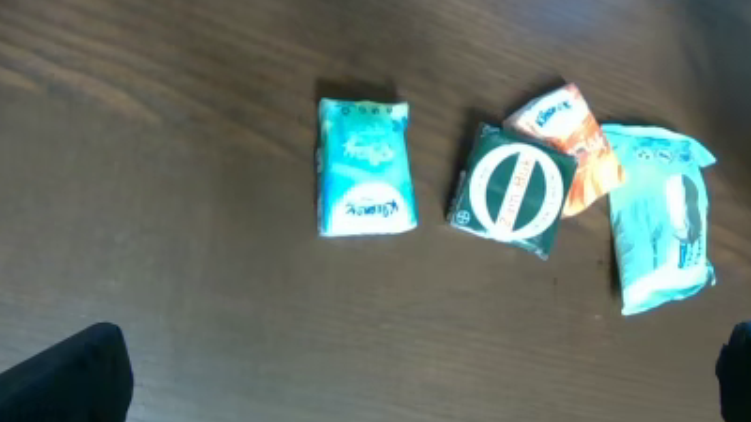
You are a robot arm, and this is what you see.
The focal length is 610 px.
[request] From this photo, how wide is the teal packet at column 367, row 190?
[reply] 4.9 cm
[request] Quick check: width of the round logo at column 500, row 224?
[reply] 5.6 cm
[request] how big is the teal packet at column 367, row 190 lengthwise
[reply] 7.2 cm
